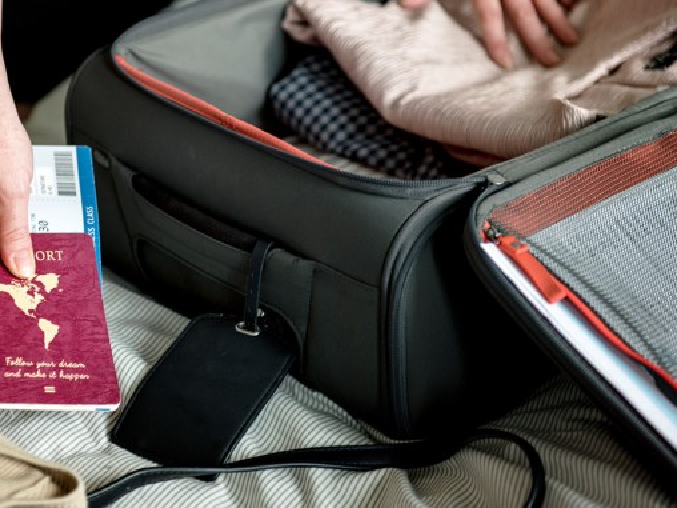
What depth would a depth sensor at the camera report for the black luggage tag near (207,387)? ~107.4 cm
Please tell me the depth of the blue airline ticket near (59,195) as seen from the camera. ~109.9 cm
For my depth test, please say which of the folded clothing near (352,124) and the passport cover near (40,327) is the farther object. The folded clothing
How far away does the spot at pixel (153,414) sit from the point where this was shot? ~106.0 cm
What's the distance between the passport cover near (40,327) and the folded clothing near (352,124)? ~37.9 cm
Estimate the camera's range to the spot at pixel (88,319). ~104.5 cm
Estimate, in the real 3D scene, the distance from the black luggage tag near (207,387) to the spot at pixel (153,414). ~4.4 cm
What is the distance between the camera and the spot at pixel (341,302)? ~105.4 cm
